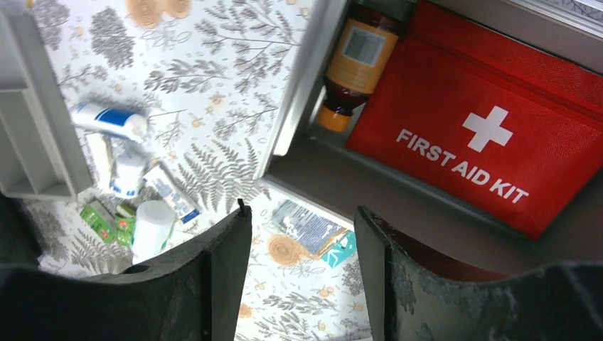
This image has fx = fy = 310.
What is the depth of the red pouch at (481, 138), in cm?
23.7
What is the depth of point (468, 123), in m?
0.248
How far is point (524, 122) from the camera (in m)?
0.237
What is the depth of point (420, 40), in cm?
24.0
